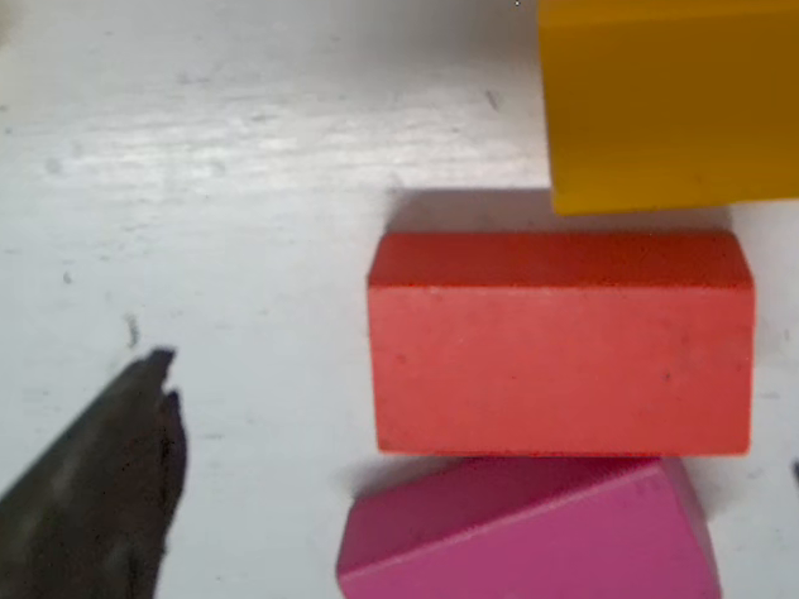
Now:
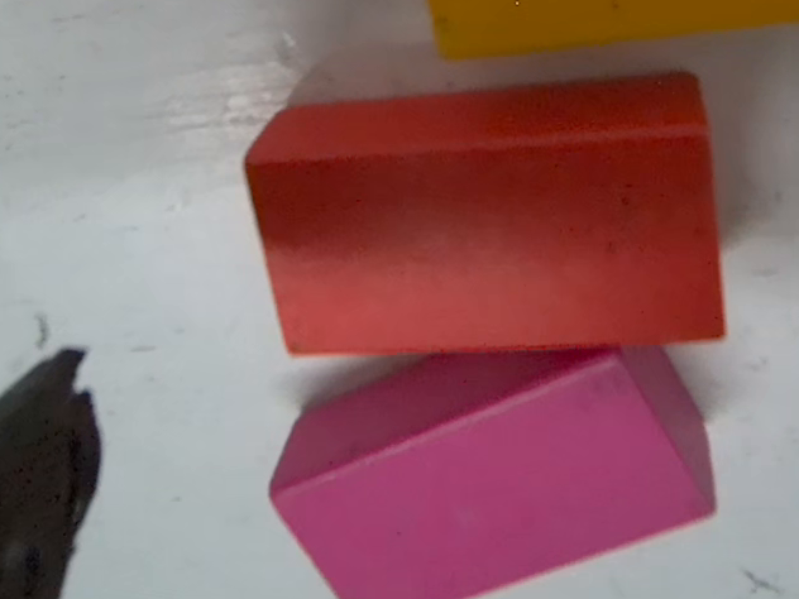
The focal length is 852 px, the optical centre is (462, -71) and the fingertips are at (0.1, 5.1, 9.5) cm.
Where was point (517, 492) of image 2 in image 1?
[560, 578]
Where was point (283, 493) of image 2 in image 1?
[350, 574]
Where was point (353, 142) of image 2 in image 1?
[459, 271]
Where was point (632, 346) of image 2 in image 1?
[669, 456]
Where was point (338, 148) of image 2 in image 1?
[448, 277]
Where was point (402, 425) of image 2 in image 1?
[465, 516]
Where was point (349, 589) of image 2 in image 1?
out of view
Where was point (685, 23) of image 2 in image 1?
[742, 194]
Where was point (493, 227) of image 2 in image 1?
[572, 351]
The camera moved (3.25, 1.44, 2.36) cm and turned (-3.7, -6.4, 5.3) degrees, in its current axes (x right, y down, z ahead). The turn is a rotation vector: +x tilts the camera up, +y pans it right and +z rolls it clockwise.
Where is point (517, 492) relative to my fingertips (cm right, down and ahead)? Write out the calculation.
Same point in image 1: (560, 578)
Lens distortion: small
Corrected for the turn = (560, 578) rotated by (3.7, 6.4, -5.3) degrees = (708, 493)
Parallax in x = 708 - 517 = 191 px
Pixels from centre = 708 - 462 = 246 px
Depth = (focal length * move right - pixels from centre * move ahead) / parallax = (852 * 3.25 - 246 * 2.36) / 191 = (2769 - 580.56) / 191 = 2188.44 / 191 = 11.5 cm
Right of the camera: about 0.7 cm
Down from the camera: about 7.1 cm
Offset = (right, down, depth) - fingertips = (0.7, 7.1, 11.5) - (0.1, 5.1, 9.5) = (0.6, 2.0, 2.0) cm
Between the fingers? no
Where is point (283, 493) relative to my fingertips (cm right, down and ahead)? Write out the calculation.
Same point in image 1: (350, 574)
Lens distortion: small
Corrected for the turn = (350, 574) rotated by (3.7, 6.4, -5.3) degrees = (503, 492)
Parallax in x = 503 - 283 = 220 px
Pixels from centre = 503 - 462 = 41 px
Depth = (focal length * move right - pixels from centre * move ahead) / parallax = (852 * 3.25 - 41 * 2.36) / 220 = (2769 - 96.76) / 220 = 2672.24 / 220 = 12.1 cm
Right of the camera: about -2.5 cm
Down from the camera: about 7.5 cm
Offset = (right, down, depth) - fingertips = (-2.5, 7.5, 12.1) - (0.1, 5.1, 9.5) = (-2.6, 2.4, 2.6) cm
Between the fingers? no
